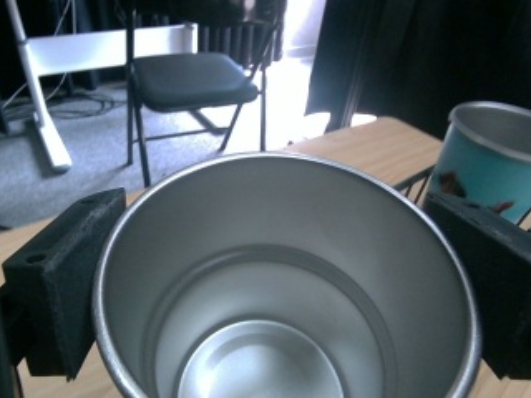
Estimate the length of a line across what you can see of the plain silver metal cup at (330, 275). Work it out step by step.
Real span: about 7.0 cm
Endpoints: (97, 275), (465, 275)
Span in pixels = 465 - 97 = 368 px
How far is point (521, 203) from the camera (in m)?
0.25
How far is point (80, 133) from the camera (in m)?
1.68
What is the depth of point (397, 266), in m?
0.09
